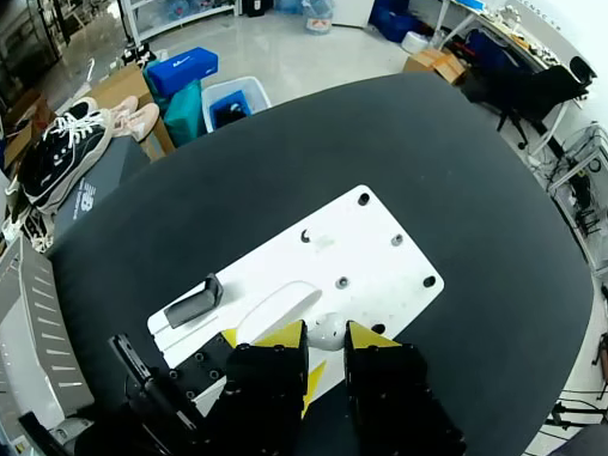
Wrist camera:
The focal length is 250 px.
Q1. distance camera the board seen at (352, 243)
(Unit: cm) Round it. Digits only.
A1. 27

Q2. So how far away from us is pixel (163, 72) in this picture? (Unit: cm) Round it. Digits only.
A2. 88

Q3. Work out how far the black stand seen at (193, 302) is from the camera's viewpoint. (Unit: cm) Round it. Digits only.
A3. 21

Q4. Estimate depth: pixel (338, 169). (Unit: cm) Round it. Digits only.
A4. 31

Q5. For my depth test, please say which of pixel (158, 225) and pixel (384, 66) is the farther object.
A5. pixel (384, 66)

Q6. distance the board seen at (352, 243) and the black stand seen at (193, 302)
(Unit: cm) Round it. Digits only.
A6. 17

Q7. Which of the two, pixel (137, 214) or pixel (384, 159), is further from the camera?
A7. pixel (384, 159)

